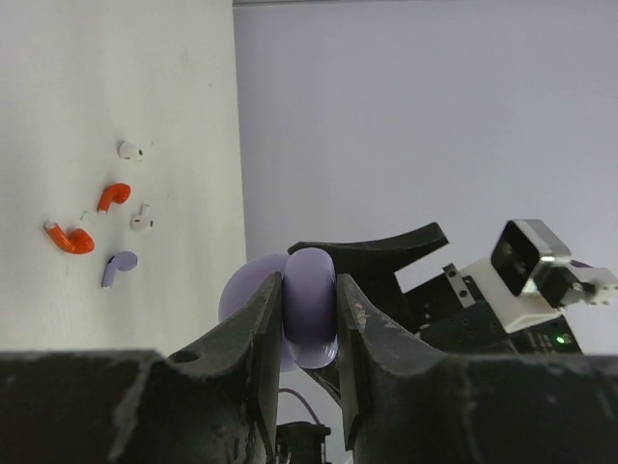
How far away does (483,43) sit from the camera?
738 mm

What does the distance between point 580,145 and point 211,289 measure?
0.777 metres

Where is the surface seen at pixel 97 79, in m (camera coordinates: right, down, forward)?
(-0.151, -0.105, 0.258)

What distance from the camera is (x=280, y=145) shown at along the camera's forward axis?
2.541 feet

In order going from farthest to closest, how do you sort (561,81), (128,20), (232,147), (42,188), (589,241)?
(589,241) > (561,81) > (232,147) > (128,20) > (42,188)

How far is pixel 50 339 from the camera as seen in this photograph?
0.683 ft

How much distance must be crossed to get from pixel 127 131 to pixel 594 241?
90.6 cm

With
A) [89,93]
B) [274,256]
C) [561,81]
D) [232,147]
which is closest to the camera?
[274,256]

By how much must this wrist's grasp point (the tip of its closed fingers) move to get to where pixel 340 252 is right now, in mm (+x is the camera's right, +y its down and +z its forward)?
(21, -3, 127)

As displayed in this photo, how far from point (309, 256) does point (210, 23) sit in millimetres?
514

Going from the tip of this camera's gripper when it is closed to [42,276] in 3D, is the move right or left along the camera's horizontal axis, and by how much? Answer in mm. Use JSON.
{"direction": "left", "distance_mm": 146}

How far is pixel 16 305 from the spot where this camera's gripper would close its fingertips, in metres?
0.152

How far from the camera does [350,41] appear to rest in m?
0.741

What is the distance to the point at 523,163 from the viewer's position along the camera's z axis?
0.774 metres

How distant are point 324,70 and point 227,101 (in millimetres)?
231

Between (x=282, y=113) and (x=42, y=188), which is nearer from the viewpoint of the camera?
(x=42, y=188)

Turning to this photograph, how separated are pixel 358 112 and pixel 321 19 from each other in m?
0.194

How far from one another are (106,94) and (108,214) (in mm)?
86

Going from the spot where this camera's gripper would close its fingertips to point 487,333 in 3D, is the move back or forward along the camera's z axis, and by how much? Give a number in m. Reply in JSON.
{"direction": "forward", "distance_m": 0.086}

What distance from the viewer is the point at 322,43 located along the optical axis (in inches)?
29.27

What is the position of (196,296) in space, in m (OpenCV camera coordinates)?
(-0.144, 0.079, 0.456)

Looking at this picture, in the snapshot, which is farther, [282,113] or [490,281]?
[282,113]

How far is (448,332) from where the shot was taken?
0.248m

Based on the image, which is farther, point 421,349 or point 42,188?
point 42,188

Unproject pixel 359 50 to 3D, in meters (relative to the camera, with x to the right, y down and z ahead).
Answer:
(0.089, -0.358, 0.744)

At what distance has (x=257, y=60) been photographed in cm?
75.0

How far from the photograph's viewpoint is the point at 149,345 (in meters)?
0.329
